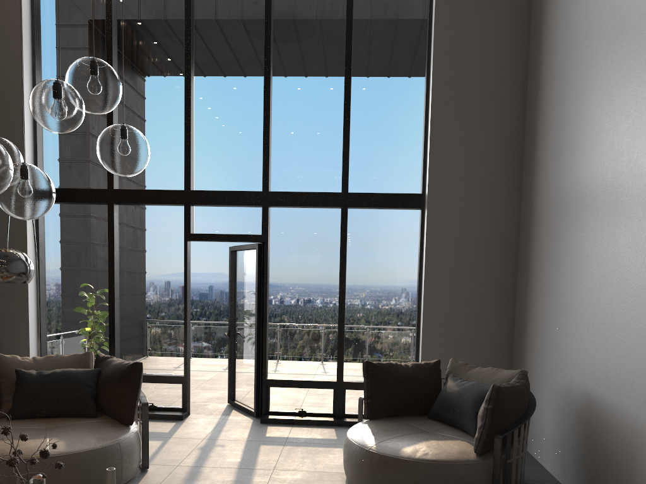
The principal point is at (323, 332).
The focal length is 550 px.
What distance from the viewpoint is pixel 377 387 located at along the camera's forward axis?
4684 millimetres

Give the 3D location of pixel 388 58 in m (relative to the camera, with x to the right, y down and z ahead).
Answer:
(0.70, -2.91, 5.87)

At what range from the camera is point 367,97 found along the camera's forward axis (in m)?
5.92

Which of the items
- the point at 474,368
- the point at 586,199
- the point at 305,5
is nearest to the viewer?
the point at 586,199

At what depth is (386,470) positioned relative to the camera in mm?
3810

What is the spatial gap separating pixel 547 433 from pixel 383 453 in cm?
172

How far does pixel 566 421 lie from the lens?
4.32 meters

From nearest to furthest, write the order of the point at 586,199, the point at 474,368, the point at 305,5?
the point at 586,199, the point at 474,368, the point at 305,5

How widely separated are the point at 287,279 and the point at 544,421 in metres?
3.00

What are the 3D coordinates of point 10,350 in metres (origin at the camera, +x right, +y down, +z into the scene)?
(-3.45, 0.21, 6.10)

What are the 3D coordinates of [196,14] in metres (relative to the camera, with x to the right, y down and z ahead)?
(-1.36, -3.42, 5.95)

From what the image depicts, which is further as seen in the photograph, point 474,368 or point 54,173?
point 54,173

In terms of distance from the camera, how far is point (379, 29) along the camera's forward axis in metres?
5.85

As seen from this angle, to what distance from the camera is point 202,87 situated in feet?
19.7

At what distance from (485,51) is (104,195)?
4.28 metres

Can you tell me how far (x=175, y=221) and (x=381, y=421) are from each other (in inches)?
130

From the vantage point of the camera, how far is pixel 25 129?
19.3ft

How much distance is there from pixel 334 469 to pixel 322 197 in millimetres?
2923

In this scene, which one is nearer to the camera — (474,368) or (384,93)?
(474,368)

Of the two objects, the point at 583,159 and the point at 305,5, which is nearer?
the point at 583,159

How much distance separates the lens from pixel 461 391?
4.39m

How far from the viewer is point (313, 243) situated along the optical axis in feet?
20.0

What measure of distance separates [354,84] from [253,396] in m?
3.63
